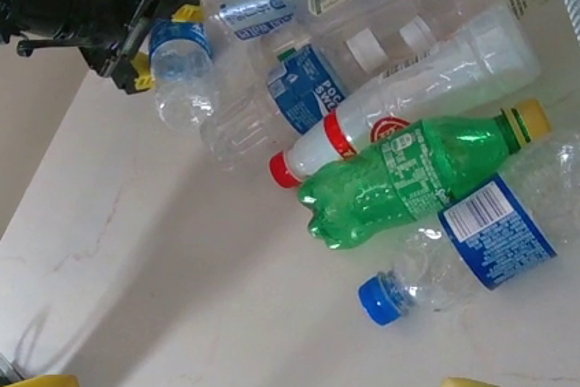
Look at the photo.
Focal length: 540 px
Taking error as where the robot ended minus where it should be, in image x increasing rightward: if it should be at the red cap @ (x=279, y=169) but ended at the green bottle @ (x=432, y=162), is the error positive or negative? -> positive
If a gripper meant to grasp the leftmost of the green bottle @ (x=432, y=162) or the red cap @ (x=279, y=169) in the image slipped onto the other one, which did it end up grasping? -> the green bottle
